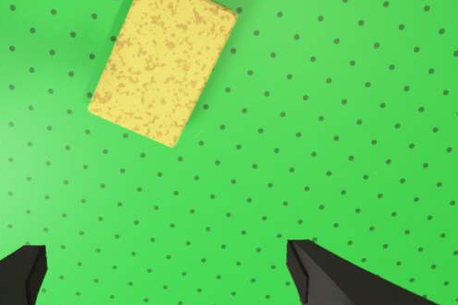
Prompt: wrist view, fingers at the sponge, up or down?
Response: Up.

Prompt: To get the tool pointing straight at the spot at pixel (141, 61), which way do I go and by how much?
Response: Left 1.6 centimeters and up 1.6 centimeters.

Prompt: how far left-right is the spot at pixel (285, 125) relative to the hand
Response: Right 10.1 centimeters.

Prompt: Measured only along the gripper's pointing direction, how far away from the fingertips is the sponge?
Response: About 24.8 centimeters.

